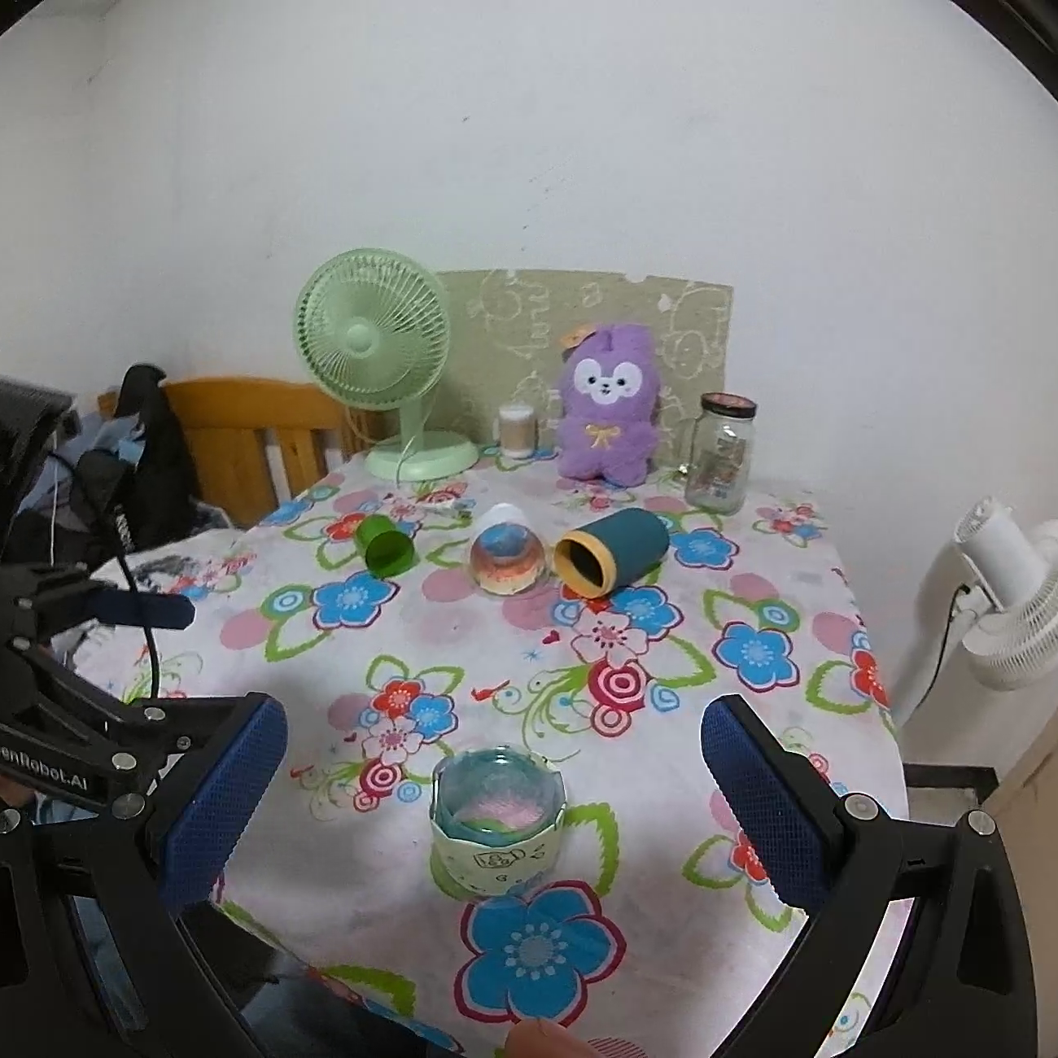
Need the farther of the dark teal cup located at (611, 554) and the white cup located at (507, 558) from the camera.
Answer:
The white cup.
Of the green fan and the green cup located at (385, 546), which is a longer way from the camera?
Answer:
The green fan.
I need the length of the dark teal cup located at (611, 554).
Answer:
0.119 meters.
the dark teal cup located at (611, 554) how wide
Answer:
0.068 meters.
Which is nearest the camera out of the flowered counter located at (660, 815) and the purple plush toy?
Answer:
The flowered counter.
